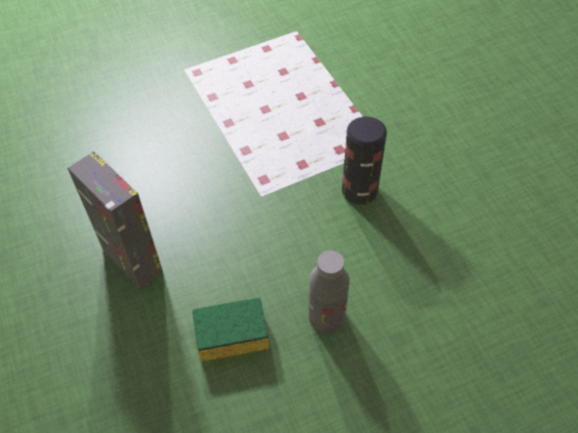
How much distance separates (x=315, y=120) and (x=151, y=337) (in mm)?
431

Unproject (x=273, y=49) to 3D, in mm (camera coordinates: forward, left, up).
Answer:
(1190, 26, 286)

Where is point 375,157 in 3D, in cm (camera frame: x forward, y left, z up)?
(91.2, -11.4, 7.8)

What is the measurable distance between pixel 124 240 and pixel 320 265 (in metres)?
0.237

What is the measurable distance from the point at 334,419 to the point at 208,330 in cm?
18.5

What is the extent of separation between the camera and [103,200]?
2.575 ft

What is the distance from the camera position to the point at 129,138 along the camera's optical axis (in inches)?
42.34

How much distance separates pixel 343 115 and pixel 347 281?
374mm

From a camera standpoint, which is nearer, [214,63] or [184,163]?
[184,163]

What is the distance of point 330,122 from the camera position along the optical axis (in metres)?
1.090

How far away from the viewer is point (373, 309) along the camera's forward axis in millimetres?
899

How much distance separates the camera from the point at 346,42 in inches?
47.18

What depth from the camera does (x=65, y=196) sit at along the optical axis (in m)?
1.012

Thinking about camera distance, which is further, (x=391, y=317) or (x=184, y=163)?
(x=184, y=163)

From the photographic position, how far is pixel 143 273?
900 millimetres

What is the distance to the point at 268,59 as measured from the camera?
3.858 feet

